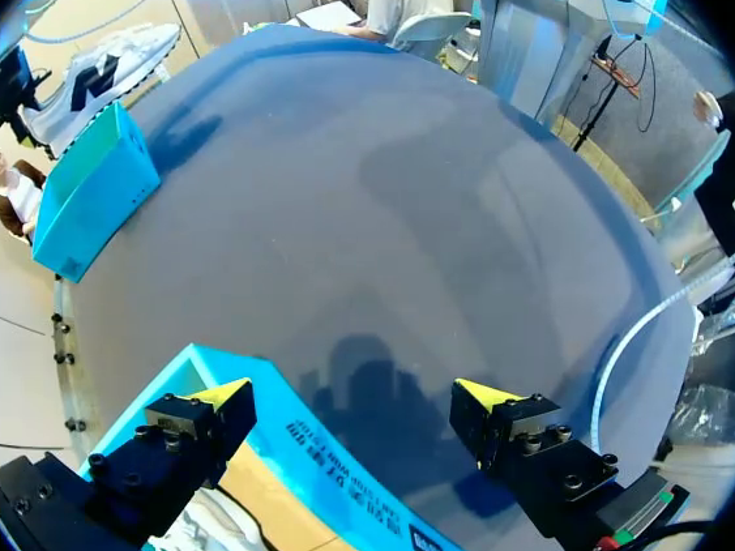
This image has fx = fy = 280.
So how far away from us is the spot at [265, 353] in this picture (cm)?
29.3 cm
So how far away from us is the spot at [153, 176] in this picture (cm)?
37.9 cm
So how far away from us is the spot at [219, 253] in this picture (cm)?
34.1 cm
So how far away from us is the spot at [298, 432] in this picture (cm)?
19.2 cm
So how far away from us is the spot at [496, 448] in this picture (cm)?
6.8 cm
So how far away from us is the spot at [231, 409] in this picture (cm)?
8.2 cm
